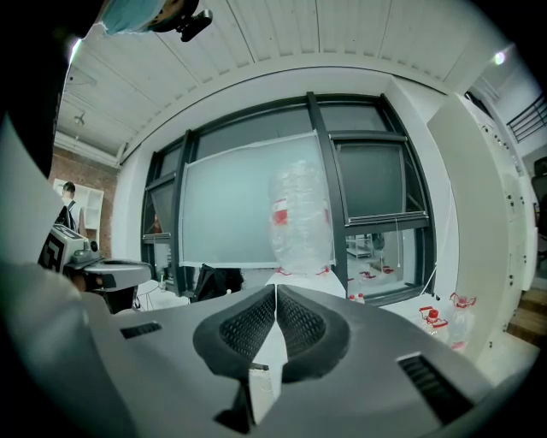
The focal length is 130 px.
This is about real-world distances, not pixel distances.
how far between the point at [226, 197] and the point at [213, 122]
The distance is about 122 cm.
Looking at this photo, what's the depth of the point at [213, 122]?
The camera is 148 cm from the point at [213, 122].
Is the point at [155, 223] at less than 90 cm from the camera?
no
